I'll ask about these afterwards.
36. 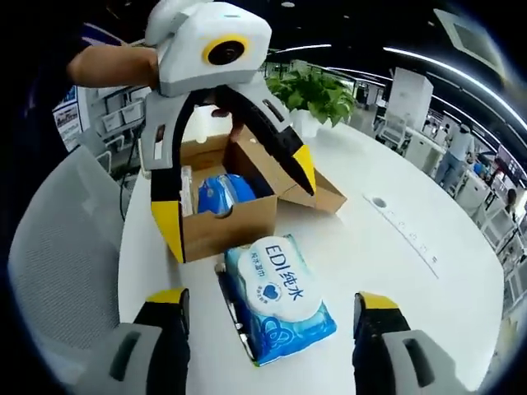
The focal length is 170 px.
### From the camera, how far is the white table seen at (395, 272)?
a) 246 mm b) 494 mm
a

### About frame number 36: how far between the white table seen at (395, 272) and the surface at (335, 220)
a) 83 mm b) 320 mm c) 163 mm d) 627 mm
c

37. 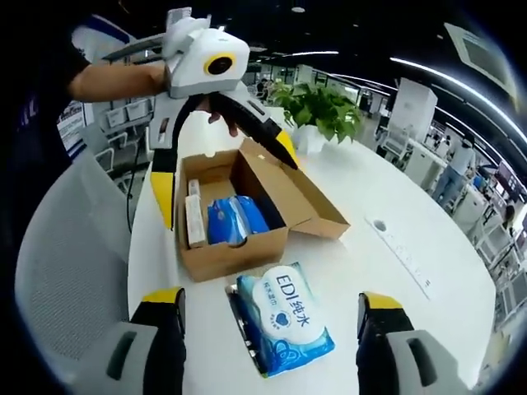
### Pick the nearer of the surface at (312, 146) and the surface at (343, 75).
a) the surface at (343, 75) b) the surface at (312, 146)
b

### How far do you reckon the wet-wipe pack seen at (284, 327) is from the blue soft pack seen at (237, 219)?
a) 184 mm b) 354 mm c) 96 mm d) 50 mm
a

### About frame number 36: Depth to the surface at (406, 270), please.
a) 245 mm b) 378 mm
a

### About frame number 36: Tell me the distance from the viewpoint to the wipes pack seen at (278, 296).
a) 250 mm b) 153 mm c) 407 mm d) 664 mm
b

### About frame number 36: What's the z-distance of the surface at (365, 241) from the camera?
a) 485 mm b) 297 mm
b

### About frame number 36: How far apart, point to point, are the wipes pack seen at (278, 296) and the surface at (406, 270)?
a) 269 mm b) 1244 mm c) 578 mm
a

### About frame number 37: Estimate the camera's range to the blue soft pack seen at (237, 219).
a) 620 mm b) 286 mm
b

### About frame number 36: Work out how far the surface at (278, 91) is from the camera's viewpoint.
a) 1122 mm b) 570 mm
b

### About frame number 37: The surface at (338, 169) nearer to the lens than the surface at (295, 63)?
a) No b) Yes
b

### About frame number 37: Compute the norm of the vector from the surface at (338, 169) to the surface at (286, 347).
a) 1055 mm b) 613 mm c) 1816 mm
b

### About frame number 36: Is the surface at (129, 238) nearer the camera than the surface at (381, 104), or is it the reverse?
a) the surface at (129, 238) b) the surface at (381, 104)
a

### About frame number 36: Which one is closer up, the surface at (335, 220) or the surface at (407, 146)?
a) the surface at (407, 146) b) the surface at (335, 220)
b

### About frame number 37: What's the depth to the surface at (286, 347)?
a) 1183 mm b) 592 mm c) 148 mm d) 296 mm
c

